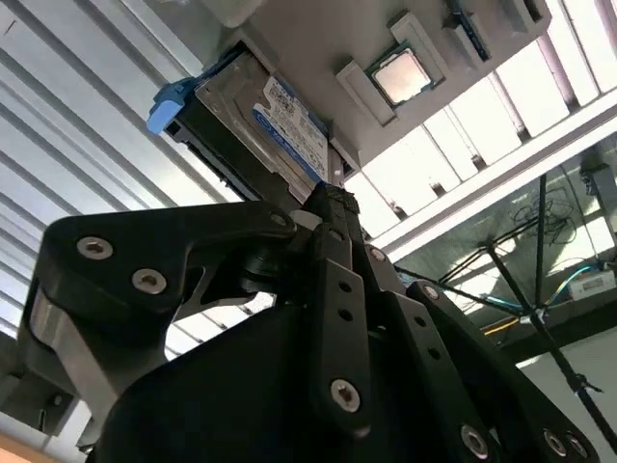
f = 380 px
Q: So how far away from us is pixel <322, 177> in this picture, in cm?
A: Close to 22.0 centimeters.
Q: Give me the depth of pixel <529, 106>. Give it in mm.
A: About 301 millimeters from the camera.
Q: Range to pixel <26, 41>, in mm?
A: I'd estimate 285 millimeters.
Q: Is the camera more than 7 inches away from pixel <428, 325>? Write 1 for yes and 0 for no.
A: 0
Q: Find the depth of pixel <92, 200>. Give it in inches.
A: Estimated at 14.1 inches.
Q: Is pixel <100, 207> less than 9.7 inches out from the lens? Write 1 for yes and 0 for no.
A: 0
